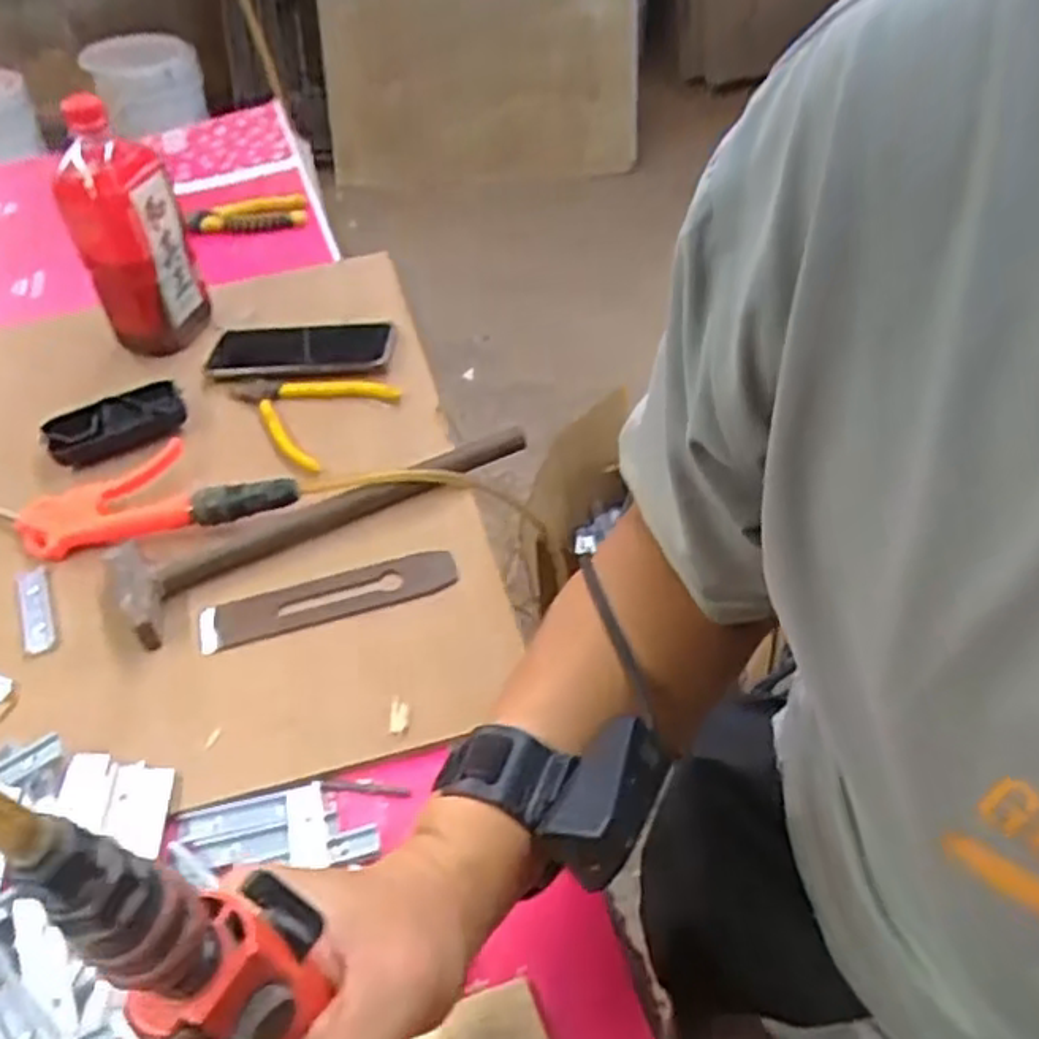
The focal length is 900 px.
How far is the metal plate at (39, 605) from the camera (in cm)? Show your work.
Endpoints: (32, 569), (42, 654)
True span ≈ 5.9 cm
Span in the image = √((42 − 32)² + (654 − 569)²) = 86 px
Distance = focal length × true span ÷ span in the image = 900 × 5.9 ÷ 86 = 61.7 cm
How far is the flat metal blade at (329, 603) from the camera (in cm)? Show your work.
Endpoints: (199, 634), (455, 565)
True span ≈ 18.3 cm
Span in the image = √((455 − 199)² + (634 − 565)²) = 265 px
Distance = focal length × true span ÷ span in the image = 900 × 18.3 ÷ 265 = 62.2 cm
